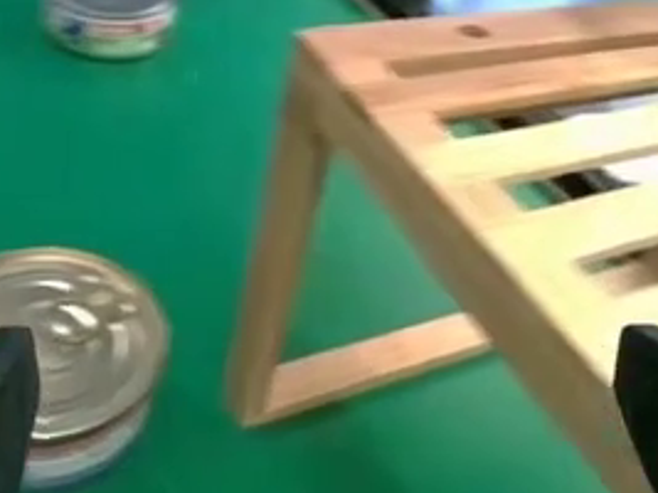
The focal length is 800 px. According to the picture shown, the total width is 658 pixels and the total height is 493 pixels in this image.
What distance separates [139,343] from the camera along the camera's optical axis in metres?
0.29

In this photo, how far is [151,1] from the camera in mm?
497

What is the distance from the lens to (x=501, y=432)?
35.2cm

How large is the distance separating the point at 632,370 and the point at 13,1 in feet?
1.70

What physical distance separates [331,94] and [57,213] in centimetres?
22.4

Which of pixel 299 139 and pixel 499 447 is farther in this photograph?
pixel 499 447

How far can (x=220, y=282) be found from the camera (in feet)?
1.24

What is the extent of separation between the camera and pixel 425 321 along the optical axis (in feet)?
1.25

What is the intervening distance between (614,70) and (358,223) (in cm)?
21.1

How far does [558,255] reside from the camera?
16.8 centimetres

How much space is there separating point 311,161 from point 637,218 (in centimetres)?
8.9

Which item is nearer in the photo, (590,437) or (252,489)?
(590,437)

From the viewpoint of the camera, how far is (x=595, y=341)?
0.15 meters

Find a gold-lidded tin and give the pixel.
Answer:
(52, 343)

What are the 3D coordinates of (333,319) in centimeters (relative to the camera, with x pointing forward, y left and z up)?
(37.7, -0.1, -3.4)

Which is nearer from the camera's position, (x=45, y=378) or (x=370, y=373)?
(x=45, y=378)

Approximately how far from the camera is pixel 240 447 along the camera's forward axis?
0.32m

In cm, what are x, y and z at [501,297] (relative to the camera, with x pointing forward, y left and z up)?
(16.4, -3.4, -1.0)
